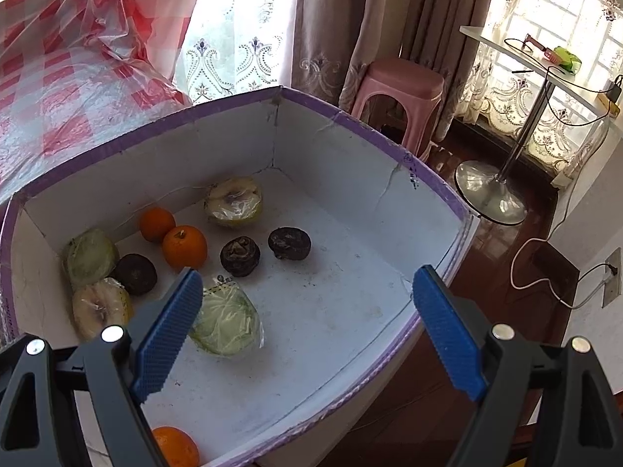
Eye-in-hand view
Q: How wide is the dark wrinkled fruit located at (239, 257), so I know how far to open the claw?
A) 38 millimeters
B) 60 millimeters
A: A
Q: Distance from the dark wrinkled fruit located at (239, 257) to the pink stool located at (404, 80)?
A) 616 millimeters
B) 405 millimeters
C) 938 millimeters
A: C
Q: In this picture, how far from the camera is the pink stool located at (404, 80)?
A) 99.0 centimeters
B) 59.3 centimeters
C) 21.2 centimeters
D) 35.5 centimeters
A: A
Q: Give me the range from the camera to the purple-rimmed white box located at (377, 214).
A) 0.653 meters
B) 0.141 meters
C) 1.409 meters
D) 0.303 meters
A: D
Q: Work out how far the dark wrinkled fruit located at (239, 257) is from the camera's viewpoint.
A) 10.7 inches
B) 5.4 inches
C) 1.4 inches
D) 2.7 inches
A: A
